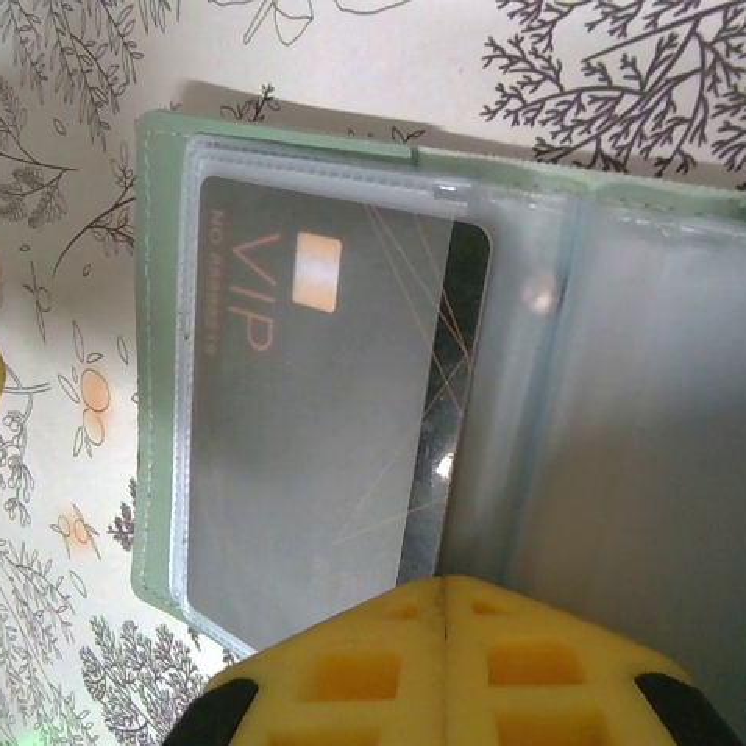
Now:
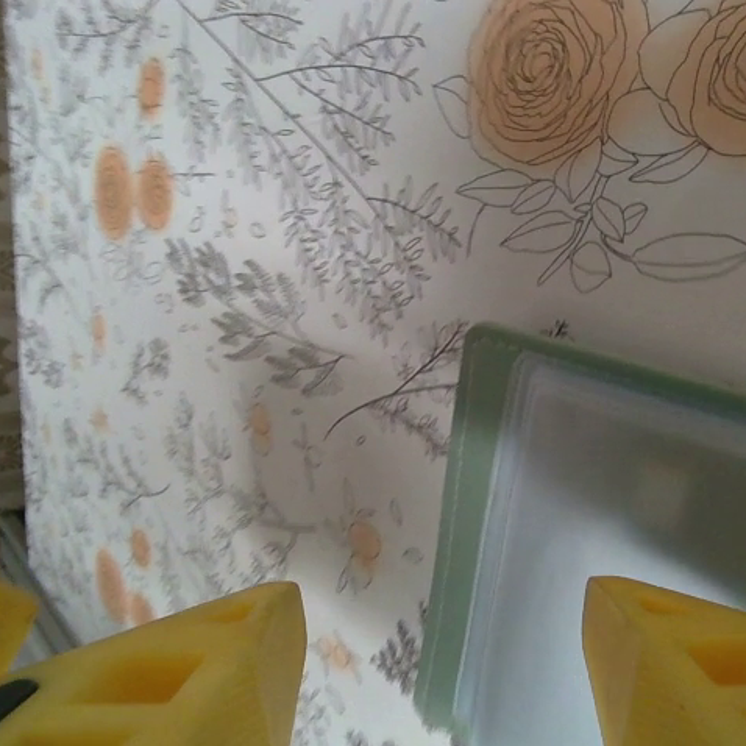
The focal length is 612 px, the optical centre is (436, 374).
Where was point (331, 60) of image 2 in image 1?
out of view
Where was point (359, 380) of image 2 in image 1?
[82, 196]
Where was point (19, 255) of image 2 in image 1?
out of view
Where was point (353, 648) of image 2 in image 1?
[91, 519]
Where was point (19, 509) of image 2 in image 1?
out of view
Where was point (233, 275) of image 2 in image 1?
out of view
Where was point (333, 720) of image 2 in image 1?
[78, 607]
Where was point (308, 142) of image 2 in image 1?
out of view
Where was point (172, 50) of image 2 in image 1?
out of view
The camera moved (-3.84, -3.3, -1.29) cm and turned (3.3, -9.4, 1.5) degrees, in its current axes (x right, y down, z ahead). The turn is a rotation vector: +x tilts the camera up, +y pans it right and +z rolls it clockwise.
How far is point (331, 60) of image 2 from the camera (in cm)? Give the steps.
Same point in image 1: out of view, so can't triangulate
Depth by eye: about 16.1 cm
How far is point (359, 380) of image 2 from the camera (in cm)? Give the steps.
Same point in image 1: (82, 196)
Lens distortion: small
Corrected for the turn = (82, 196) rotated by (-3.3, 9.4, -1.5) degrees = (206, 253)
Disparity in x = 206 - 359 = -153 px
Pixels from centre = 206 - 436 = -230 px
Depth = (focal length * move right - pixels from centre * move ahead) / disparity = (612 * (-3.84) - (-230) * (-1.29)) / (-153) = (-2350.08 - 296.7) / (-153) = -2646.78 / (-153) = 17.3 cm
